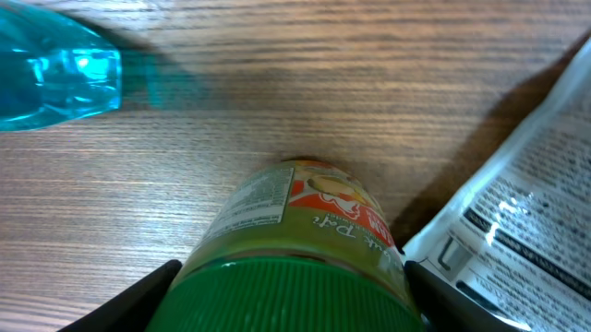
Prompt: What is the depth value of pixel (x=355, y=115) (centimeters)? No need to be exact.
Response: About 11 centimeters from the camera.

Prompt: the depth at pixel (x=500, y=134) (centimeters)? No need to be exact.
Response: Estimated at 11 centimeters.

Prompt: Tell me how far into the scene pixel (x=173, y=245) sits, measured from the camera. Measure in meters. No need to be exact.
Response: That's 0.14 meters.

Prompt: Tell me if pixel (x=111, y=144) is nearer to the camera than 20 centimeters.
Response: Yes

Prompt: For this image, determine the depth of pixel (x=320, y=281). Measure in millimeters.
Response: Its depth is about 61 millimeters.

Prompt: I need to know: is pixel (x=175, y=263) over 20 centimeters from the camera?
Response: No

